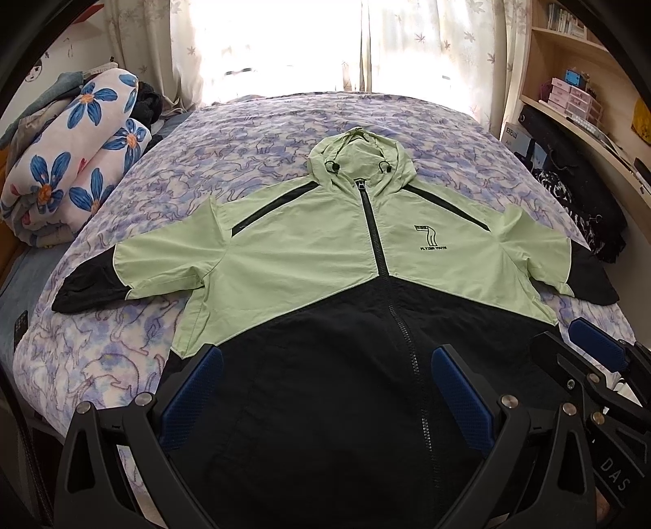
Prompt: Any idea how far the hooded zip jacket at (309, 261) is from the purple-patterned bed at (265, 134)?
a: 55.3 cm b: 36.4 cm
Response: a: 55.3 cm

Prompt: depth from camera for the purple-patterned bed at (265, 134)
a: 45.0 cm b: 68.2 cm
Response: b: 68.2 cm

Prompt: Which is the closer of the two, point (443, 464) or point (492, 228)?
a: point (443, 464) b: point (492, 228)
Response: a: point (443, 464)

